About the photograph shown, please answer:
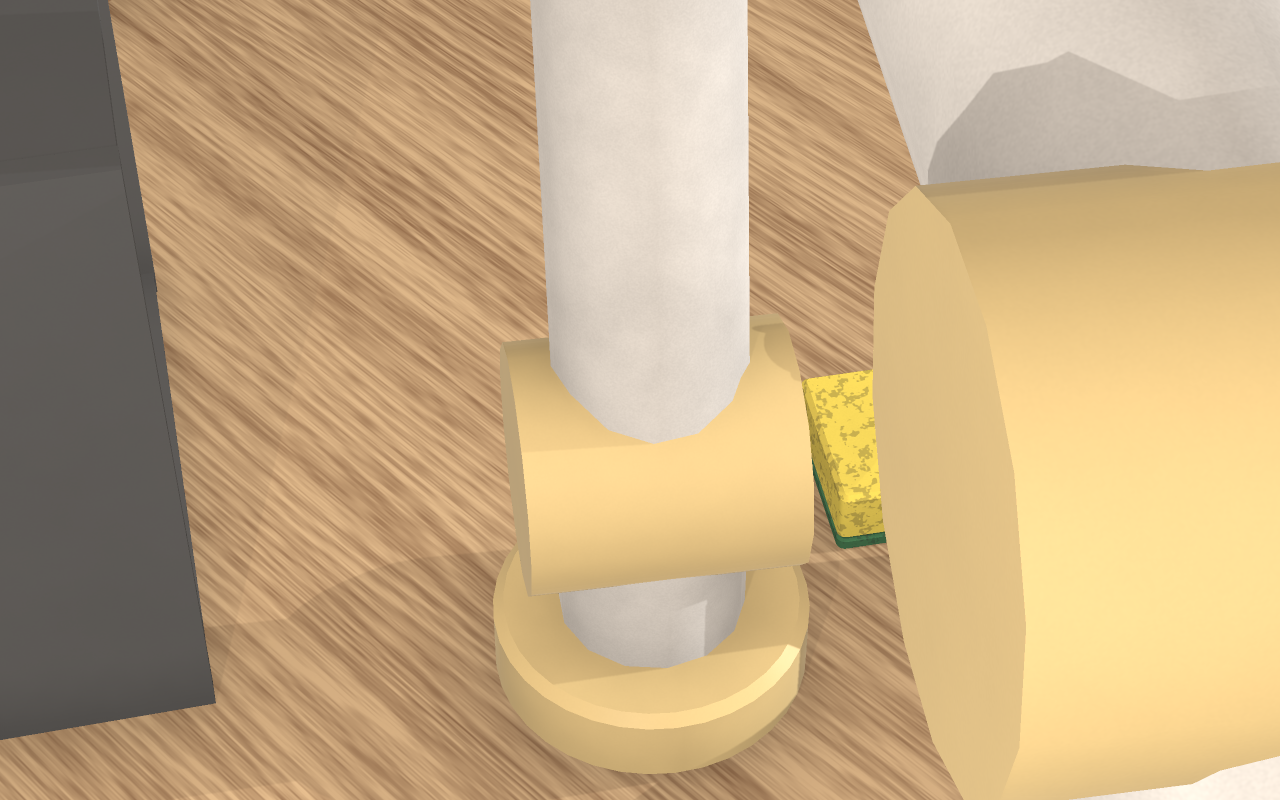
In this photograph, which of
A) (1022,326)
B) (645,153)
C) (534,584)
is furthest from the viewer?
(534,584)

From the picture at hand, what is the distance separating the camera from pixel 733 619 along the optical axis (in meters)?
0.995

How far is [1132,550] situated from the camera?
0.350 metres

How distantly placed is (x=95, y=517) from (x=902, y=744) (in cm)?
30.8

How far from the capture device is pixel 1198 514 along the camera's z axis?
1.149 ft

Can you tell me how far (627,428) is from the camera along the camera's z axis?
35.82 inches

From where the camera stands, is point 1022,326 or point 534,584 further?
point 534,584

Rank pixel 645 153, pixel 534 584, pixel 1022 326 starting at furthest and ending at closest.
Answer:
pixel 534 584 → pixel 645 153 → pixel 1022 326

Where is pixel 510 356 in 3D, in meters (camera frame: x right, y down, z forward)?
(-0.045, -0.015, 0.931)

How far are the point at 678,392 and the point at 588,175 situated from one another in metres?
0.086

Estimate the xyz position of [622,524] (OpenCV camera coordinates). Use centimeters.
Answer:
(-0.6, 4.2, 91.6)

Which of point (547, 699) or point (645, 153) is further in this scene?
point (547, 699)

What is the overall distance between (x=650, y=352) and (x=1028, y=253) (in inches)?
20.87

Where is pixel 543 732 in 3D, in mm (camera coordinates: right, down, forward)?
(-36, 123, 1000)

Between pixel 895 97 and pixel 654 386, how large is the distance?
0.456 meters

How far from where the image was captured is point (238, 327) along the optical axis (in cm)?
116.1

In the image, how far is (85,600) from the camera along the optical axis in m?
0.964

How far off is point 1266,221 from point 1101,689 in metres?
0.068

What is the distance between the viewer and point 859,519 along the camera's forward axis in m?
1.062

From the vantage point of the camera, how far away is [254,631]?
104.4 cm

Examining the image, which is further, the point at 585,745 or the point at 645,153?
the point at 585,745

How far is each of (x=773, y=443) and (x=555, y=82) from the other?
15.1cm

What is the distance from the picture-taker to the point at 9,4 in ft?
2.908
